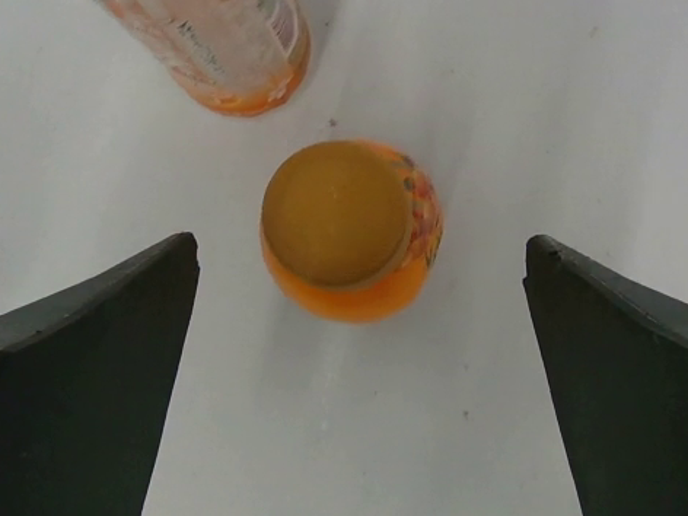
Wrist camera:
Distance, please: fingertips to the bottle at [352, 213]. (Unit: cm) 1.0
